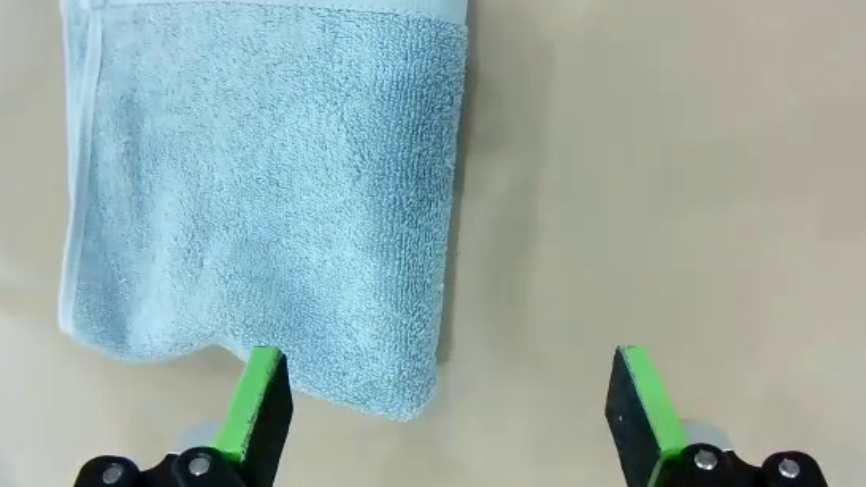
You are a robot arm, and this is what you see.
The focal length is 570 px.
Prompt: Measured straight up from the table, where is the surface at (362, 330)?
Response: 0.022 metres.

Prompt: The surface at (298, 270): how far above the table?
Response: 0.016 metres.

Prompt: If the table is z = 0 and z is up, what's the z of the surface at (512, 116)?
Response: 0.000 metres.

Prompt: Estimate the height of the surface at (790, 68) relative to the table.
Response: 0.000 metres.

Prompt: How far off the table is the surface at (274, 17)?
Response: 0.017 metres.

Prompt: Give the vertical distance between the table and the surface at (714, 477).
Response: 0.131 metres.

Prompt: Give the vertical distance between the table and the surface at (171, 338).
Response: 0.019 metres.

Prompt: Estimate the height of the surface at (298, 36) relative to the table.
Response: 0.018 metres.

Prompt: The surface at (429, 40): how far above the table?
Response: 0.023 metres.

